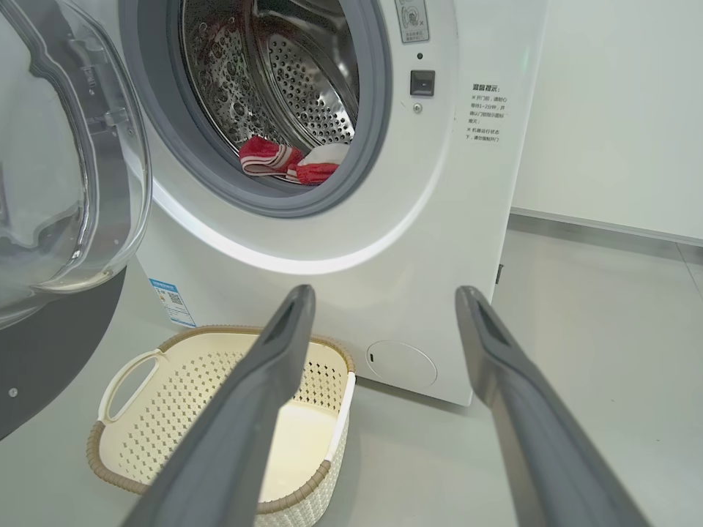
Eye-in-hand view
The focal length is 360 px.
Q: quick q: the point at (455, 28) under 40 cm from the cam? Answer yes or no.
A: Yes
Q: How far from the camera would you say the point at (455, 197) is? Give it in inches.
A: Around 13 in
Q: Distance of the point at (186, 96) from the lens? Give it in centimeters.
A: Around 46 cm
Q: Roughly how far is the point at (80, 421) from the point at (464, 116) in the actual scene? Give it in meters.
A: Around 0.68 m
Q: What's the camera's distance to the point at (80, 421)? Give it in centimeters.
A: Around 56 cm
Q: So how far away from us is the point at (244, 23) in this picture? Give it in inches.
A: Around 24 in
